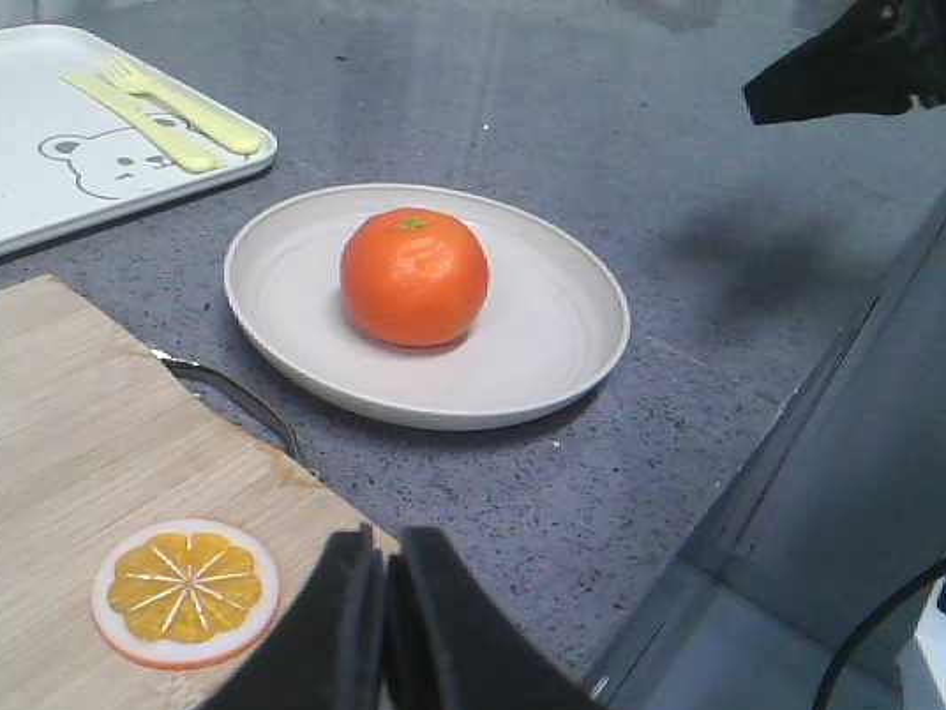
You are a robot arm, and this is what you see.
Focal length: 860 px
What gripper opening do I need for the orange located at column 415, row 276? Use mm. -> 70
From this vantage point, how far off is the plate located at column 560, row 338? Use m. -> 0.438
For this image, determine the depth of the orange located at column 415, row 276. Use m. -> 0.388
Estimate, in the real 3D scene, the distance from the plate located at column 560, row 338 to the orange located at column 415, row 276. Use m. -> 0.094
